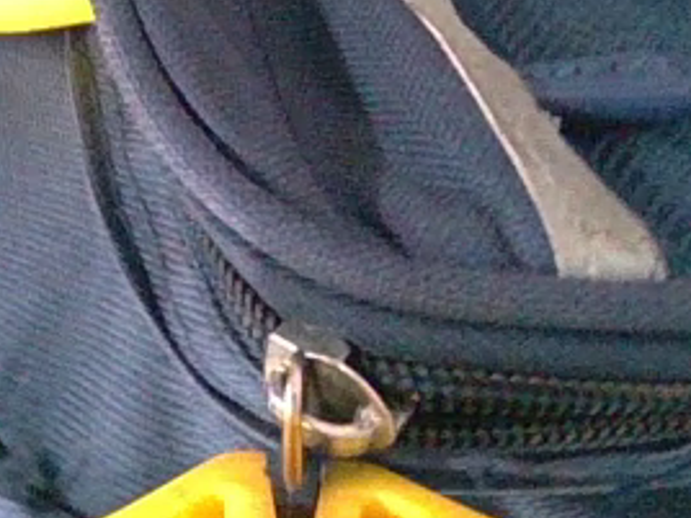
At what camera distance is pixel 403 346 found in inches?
3.92

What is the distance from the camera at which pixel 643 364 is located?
0.343 ft

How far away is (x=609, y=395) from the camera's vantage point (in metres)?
0.105

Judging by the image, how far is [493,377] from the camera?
0.334 feet

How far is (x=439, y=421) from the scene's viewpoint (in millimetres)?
104

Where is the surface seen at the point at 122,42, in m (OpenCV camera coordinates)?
(-0.024, -0.024, 0.107)

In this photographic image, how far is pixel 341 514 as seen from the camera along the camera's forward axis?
0.272 feet

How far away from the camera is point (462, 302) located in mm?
100

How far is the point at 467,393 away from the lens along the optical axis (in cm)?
10.2

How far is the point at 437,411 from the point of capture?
10.2 centimetres

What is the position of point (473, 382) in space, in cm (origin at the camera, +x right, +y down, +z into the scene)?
(1.2, 1.2, 10.2)

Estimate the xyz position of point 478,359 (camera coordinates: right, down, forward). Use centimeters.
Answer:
(1.3, 0.9, 10.1)
